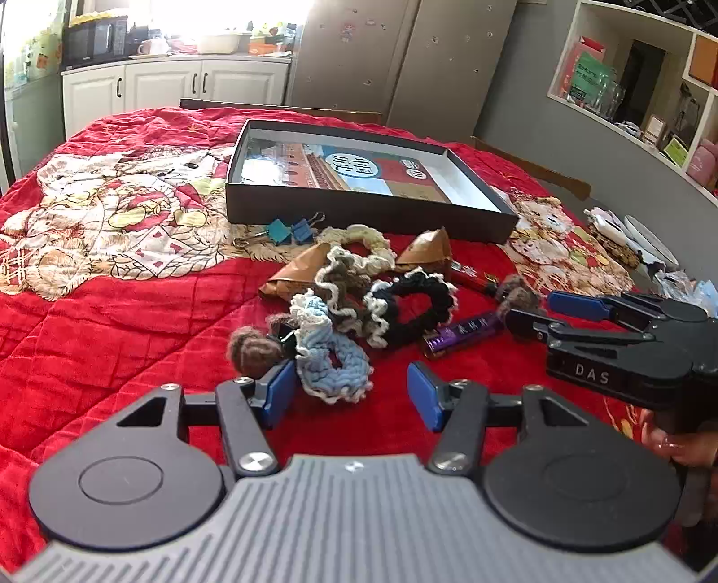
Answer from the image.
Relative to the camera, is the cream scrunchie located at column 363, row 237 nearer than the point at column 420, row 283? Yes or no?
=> No
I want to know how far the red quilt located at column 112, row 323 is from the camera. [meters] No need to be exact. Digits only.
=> 0.18
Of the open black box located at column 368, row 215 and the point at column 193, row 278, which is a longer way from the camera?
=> open black box located at column 368, row 215
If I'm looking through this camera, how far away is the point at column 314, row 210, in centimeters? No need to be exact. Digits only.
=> 30
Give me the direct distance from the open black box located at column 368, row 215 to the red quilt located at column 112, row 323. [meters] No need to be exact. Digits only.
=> 0.24
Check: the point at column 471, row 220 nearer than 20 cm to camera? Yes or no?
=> No
